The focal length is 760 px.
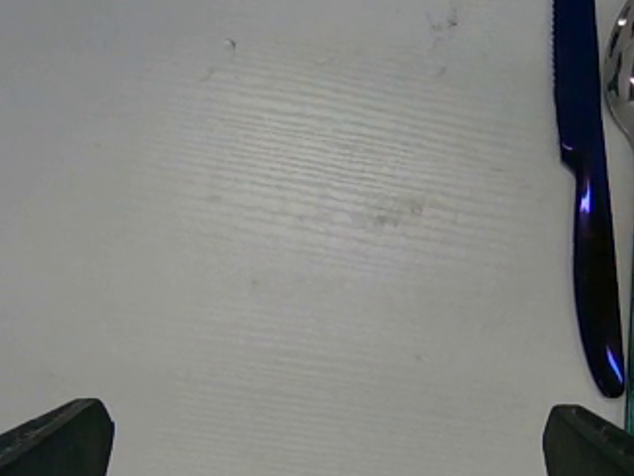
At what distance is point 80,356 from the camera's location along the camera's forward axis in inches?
12.91

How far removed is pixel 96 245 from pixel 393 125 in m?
0.138

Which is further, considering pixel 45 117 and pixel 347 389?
pixel 45 117

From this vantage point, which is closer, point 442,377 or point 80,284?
point 442,377

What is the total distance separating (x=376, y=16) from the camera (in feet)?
1.114

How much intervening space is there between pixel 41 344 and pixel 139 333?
1.71 inches

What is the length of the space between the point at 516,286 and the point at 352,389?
0.080 metres

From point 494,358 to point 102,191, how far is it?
0.183m

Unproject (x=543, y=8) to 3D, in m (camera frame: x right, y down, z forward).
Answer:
(0.097, -0.097, 0.332)

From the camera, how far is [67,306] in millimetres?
332

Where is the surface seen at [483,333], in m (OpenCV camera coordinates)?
(0.069, 0.040, 0.310)

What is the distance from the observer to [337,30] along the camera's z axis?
0.340 m

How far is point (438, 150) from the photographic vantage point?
0.326m

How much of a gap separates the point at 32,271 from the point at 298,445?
139 mm

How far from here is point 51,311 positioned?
333mm

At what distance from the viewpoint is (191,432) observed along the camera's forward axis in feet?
1.039

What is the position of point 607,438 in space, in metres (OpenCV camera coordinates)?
(0.046, 0.032, 0.115)

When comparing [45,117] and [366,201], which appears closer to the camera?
[366,201]

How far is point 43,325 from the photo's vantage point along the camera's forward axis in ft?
1.090

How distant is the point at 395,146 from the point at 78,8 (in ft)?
0.508

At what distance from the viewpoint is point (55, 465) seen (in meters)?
0.122
